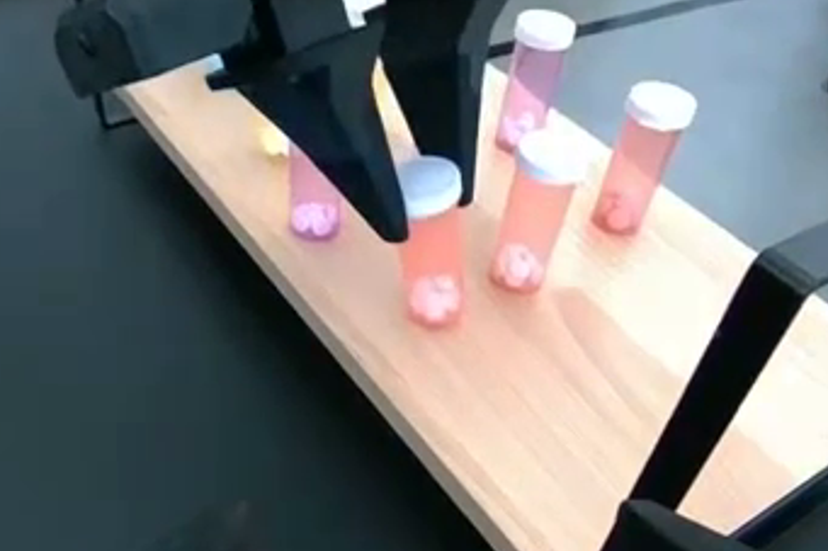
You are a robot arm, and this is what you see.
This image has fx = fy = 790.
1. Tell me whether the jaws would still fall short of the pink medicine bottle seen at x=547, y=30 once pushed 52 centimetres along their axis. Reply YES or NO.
NO
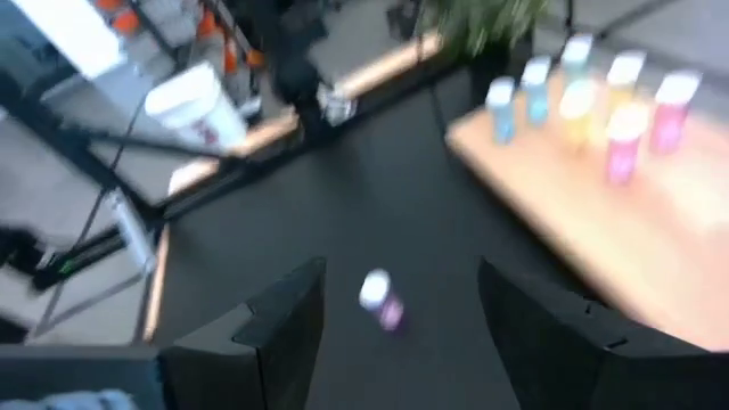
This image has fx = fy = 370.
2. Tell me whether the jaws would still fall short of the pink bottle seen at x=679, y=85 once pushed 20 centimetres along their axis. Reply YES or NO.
YES
